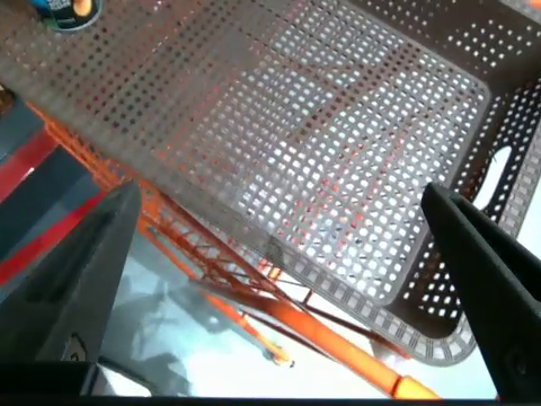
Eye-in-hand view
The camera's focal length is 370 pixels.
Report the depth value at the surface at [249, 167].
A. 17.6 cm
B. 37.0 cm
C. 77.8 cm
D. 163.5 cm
B. 37.0 cm

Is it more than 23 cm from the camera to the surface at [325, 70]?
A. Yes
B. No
A. Yes

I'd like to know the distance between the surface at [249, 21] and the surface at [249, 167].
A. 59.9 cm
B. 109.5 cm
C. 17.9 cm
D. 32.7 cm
C. 17.9 cm

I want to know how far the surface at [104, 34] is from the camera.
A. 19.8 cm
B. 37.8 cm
B. 37.8 cm

